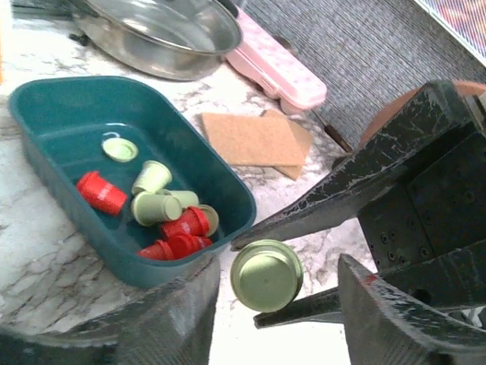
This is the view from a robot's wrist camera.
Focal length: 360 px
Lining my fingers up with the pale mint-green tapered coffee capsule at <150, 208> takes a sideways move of 12 cm left.
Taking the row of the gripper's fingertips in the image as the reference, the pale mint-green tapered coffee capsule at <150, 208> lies above it.
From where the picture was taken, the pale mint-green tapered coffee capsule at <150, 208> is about 36 cm away.
